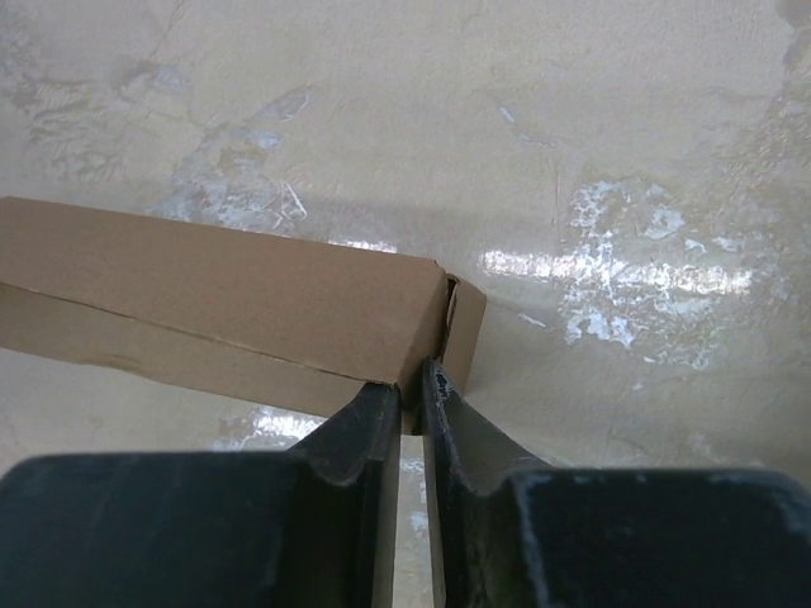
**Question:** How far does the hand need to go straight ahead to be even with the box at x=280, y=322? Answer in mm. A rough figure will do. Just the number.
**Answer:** 8

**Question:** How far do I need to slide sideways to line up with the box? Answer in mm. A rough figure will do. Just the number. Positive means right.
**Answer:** -38

